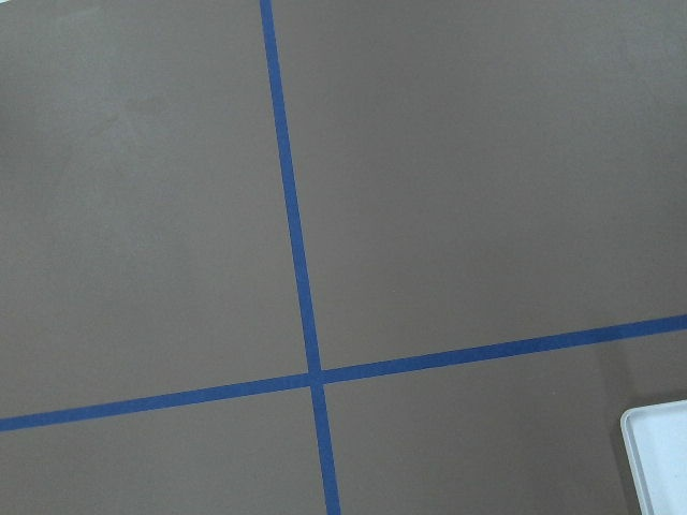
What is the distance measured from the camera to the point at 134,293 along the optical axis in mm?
412

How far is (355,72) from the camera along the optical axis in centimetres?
41.9

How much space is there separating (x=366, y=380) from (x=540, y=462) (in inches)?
5.25

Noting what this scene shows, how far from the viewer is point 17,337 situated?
1.377ft

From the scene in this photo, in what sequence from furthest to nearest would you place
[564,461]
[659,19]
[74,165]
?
[74,165] → [659,19] → [564,461]

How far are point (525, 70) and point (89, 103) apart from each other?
37.8 centimetres

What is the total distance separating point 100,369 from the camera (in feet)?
1.33

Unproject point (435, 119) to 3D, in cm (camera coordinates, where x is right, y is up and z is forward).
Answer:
(7.3, 11.3, 40.2)

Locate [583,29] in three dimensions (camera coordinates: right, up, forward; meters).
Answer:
(0.192, 0.185, 0.398)

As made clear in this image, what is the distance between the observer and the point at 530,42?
0.40m

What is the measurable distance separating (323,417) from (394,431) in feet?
0.17

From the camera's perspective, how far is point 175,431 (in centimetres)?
38.7

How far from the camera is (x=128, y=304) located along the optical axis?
41.1cm

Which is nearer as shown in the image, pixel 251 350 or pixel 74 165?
pixel 251 350

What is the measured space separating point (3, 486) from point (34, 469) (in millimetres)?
30

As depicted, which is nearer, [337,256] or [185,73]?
[337,256]

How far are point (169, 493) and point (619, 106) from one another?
455 millimetres

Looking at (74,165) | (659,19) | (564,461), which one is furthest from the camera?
(74,165)

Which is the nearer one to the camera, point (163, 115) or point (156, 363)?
point (156, 363)

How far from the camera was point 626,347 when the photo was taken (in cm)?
35.3

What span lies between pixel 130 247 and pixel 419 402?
26.7cm

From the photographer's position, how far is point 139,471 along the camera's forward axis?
1.266 ft

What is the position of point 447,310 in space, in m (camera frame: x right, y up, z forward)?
(0.077, -0.038, 0.375)
